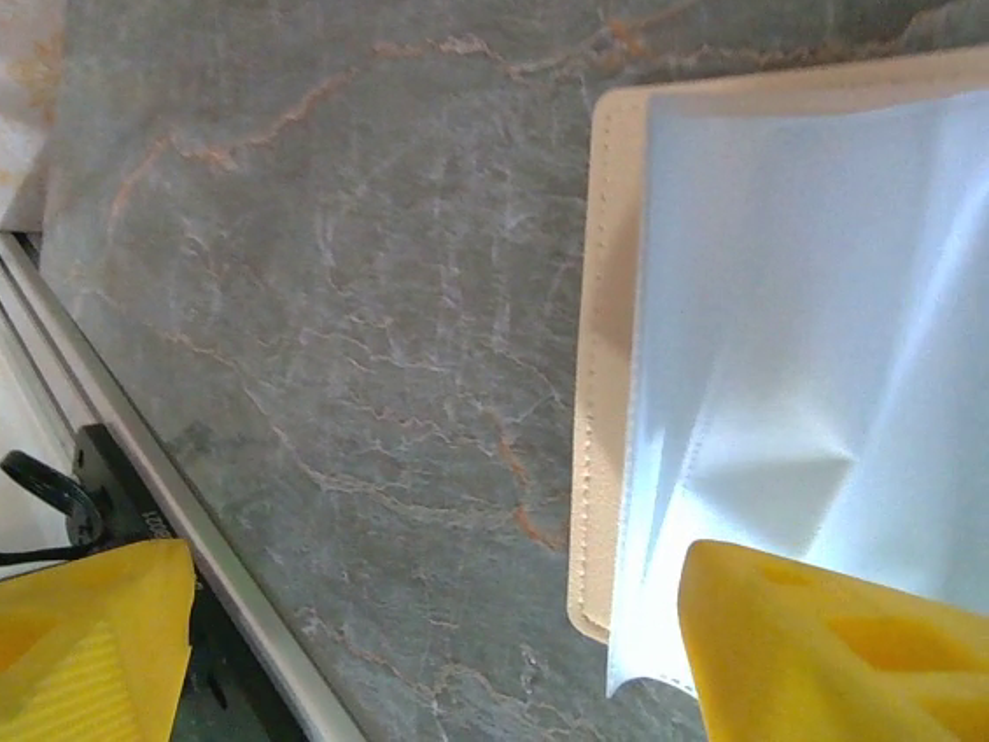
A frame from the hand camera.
how far left or right do the fingers have to go to be in line with the metal rail at pixel [107, 389] Left: 6.4 inches
would 11 inches of forward travel leave the gripper short of the metal rail at pixel [107, 389]
True or false? False
